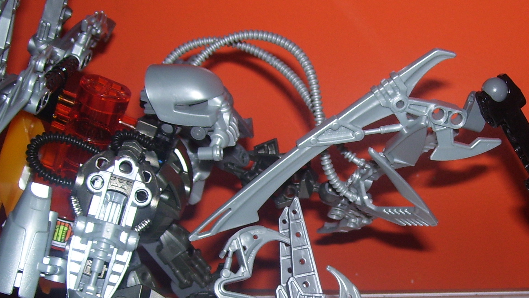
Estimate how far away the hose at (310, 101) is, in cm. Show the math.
Edge pixels: (167, 56), (358, 199)
Physical size ≈ 12.0 cm
Size in pixels = √((358 − 167)² + (199 − 56)²) = 239 px
Focal length ≈ 950 px
Depth = focal length × physical size / size in pixels = 950 × 12.0 / 239 = 47.7 cm
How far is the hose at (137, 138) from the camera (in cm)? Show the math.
Edge pixels: (109, 146), (156, 143)
Physical size ≈ 2.2 cm
Size in pixels = √((156 − 109)² + (146 − 143)²) = 47 px
Depth = focal length × physical size / size in pixels = 950 × 2.2 / 47 = 44.5 cm
